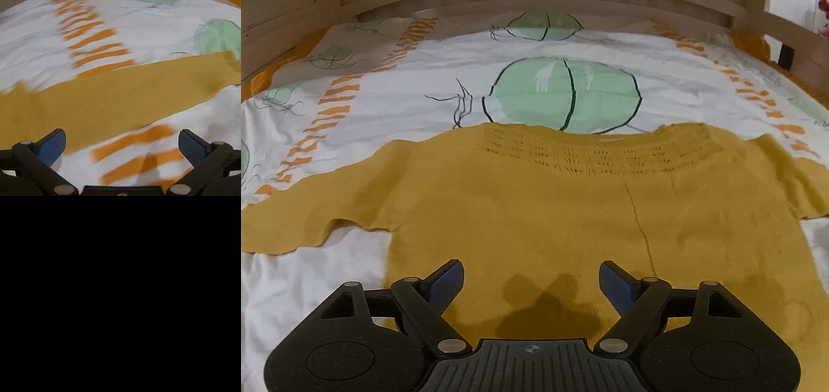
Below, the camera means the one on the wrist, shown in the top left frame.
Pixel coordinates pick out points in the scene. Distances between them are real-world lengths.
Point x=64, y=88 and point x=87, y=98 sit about 44mm from each other.
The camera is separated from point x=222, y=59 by 278mm.
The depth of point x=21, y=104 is 276mm.
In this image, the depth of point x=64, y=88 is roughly 279mm.
